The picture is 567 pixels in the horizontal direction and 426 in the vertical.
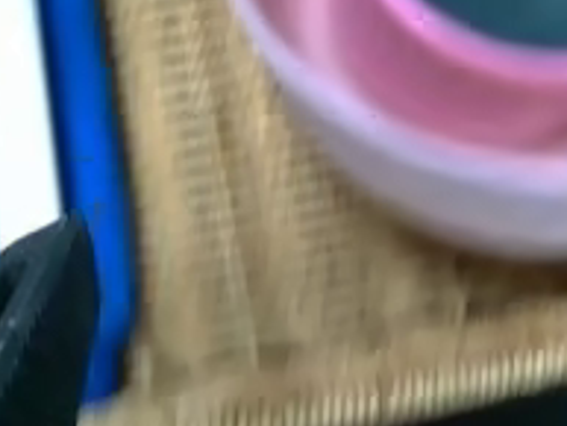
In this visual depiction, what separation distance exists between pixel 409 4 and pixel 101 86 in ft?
0.30

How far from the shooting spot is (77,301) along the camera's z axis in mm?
114

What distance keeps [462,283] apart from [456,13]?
79mm

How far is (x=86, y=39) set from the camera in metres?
0.25

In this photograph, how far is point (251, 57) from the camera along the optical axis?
0.901ft

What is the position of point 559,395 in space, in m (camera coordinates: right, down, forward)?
(0.087, 0.058, 0.291)

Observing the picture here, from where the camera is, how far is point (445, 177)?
18.3 centimetres

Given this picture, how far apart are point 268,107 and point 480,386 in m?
0.10

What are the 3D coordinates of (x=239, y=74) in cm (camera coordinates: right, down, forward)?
(-1.2, -3.9, 27.4)

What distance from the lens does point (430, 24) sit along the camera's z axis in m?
0.20

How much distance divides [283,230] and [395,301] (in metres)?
0.04

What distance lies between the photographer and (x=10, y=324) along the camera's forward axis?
9.8 centimetres

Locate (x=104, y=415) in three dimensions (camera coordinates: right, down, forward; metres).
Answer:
(-0.046, 0.053, 0.248)

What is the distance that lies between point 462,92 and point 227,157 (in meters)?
0.08

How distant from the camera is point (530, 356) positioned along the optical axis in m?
0.22

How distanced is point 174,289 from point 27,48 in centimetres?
7.7

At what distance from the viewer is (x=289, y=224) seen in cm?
27.4

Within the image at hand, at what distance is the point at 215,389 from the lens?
0.840ft
